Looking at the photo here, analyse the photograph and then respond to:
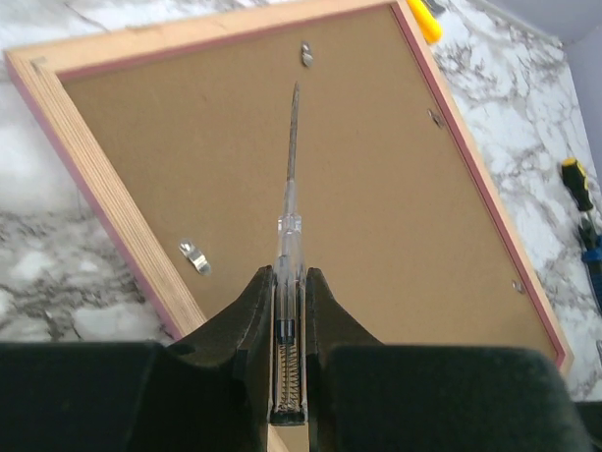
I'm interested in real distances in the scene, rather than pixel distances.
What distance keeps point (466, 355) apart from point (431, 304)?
30.6 cm

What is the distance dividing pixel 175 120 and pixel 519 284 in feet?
1.218

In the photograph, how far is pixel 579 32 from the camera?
644 mm

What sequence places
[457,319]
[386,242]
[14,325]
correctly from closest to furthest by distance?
[14,325] → [386,242] → [457,319]

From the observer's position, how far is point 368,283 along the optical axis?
285 millimetres

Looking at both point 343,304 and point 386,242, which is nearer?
point 343,304

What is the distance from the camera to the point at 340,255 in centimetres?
27.6

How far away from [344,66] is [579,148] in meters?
0.498

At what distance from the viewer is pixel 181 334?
7.76 inches

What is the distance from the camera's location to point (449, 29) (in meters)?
0.446

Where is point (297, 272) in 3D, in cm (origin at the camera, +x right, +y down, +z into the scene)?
(-0.1, 1.6, 13.6)

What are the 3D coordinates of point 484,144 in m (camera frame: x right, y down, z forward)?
(0.212, -0.094, 0.438)

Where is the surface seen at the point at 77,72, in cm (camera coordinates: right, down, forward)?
(-11.7, -8.0, 20.1)

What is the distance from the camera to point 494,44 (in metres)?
0.504

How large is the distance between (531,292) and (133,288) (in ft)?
1.278

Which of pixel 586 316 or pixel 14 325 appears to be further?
pixel 586 316

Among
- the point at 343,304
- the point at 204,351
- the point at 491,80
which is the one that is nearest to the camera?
the point at 204,351

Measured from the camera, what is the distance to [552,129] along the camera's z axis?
0.554 meters

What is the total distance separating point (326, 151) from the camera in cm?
28.8

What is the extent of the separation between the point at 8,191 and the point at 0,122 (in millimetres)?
35

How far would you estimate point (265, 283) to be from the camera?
0.126 meters

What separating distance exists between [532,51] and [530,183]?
234mm
